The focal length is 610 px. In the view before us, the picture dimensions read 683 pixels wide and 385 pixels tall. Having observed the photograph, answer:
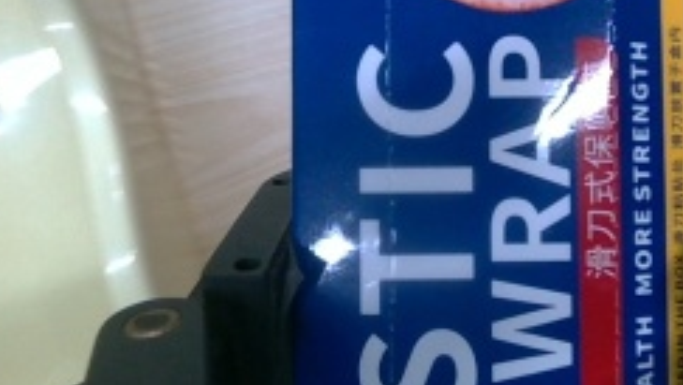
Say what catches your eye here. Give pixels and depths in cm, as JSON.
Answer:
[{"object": "box", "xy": [484, 200], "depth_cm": 7.9}]

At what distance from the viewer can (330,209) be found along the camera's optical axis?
0.269 ft

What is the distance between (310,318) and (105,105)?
0.256m

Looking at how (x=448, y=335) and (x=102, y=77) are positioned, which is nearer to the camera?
(x=448, y=335)

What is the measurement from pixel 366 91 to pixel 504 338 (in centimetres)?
3.7

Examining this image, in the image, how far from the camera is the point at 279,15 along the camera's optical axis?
30.5 cm

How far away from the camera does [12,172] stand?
12.13 inches

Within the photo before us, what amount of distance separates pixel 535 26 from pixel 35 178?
0.942ft

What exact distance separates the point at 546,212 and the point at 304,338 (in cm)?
3.6

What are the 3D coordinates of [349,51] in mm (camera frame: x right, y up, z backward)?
(1, 19, -82)

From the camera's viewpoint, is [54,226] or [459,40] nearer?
[459,40]

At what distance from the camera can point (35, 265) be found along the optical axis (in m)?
0.316

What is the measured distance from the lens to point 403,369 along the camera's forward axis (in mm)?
80

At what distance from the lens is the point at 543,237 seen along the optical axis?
0.078m

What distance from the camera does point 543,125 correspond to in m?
0.078

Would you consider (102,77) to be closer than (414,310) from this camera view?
No

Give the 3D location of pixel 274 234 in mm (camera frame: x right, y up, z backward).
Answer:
(-8, -5, -82)

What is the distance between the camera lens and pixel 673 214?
0.251 feet
